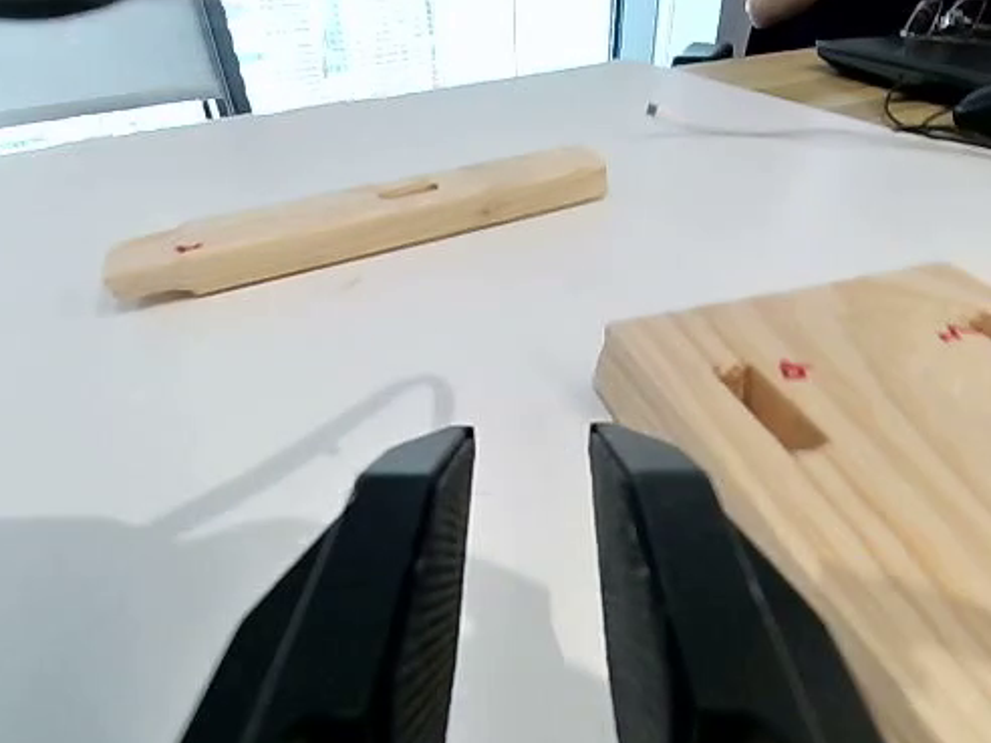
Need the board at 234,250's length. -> 24.5 cm
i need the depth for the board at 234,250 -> 26.3 cm
